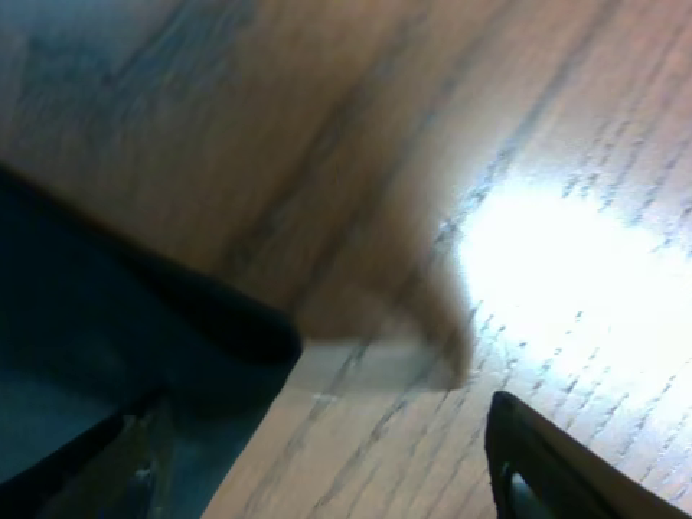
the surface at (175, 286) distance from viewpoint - 9.3 cm.
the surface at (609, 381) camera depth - 10.6 cm.
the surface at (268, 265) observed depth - 9.4 cm.
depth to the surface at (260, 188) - 8.7 cm.
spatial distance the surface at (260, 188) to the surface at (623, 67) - 6.7 cm.
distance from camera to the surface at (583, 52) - 8.0 cm.
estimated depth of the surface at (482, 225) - 9.1 cm.
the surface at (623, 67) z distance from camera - 8.1 cm.
